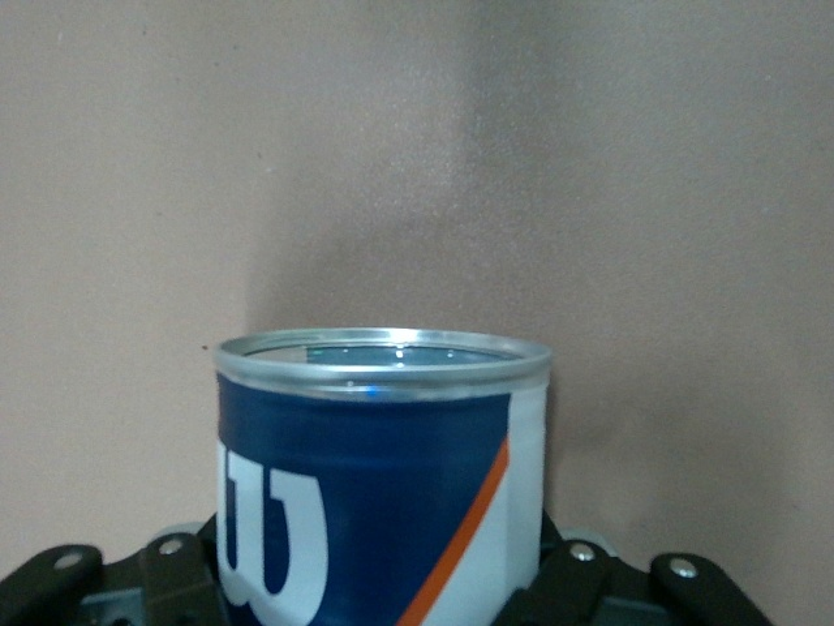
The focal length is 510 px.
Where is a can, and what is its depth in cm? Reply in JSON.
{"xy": [381, 450], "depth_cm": 8.9}
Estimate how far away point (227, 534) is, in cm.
10.2
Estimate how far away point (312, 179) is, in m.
0.157
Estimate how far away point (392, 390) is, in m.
0.089
